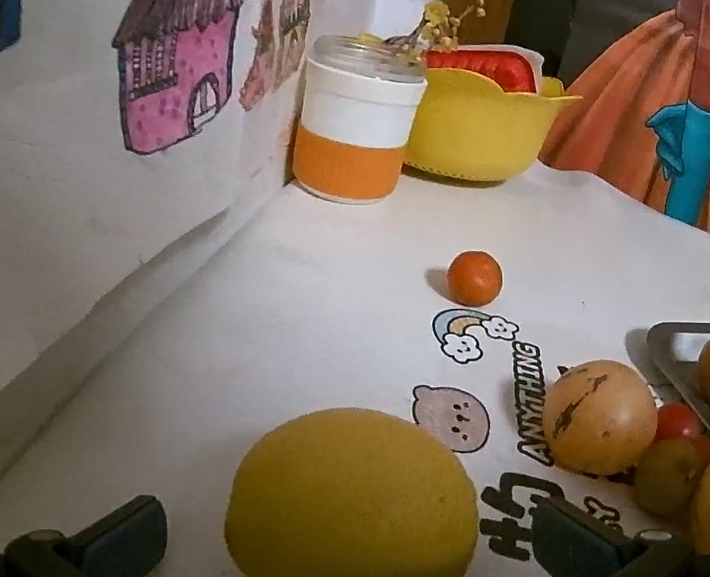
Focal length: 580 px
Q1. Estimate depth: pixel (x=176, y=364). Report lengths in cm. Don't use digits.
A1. Twenty-two centimetres.

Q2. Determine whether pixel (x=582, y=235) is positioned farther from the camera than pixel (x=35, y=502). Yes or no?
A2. Yes.

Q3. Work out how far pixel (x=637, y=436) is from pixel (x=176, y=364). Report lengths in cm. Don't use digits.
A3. Eighteen centimetres.

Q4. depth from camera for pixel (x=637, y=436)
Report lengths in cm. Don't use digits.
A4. Nineteen centimetres.

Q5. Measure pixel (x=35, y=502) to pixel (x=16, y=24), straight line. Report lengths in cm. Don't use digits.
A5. Fourteen centimetres.

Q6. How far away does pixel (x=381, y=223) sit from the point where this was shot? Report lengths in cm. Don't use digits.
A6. Thirty-eight centimetres.

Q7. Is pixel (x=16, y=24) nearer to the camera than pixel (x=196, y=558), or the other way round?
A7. Pixel (x=16, y=24).

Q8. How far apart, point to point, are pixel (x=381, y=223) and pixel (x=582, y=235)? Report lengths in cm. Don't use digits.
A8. Eighteen centimetres.

